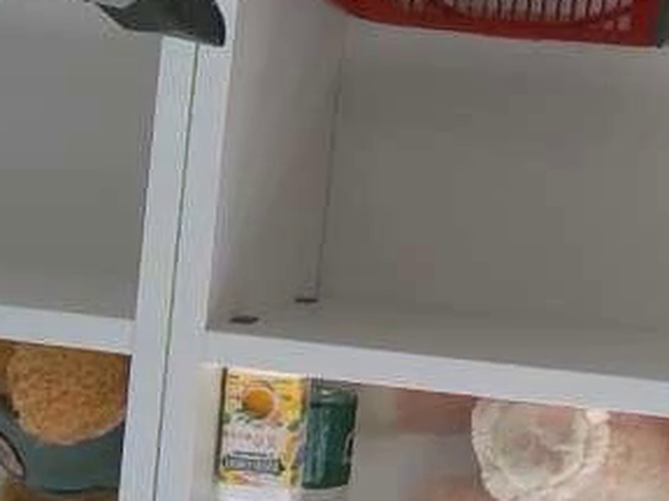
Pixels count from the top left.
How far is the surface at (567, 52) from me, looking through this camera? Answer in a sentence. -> The picture puts the surface at (567, 52) at a depth of 667 mm.
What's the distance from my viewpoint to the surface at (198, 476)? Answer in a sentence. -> The z-distance from the camera to the surface at (198, 476) is 500 mm.
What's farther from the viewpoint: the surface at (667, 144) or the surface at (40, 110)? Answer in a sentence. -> Of the surface at (667, 144) and the surface at (40, 110), the one sitting further away is the surface at (40, 110).
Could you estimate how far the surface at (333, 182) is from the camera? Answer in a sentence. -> The distance between the lens and the surface at (333, 182) is 712 mm.
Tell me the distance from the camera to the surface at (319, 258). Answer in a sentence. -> The distance from the camera to the surface at (319, 258) is 710 mm.
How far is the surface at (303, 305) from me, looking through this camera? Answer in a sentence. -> In camera coordinates, the surface at (303, 305) has a depth of 639 mm.
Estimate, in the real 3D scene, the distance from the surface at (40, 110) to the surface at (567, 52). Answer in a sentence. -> The 3D distance between the surface at (40, 110) and the surface at (567, 52) comes to 420 mm.
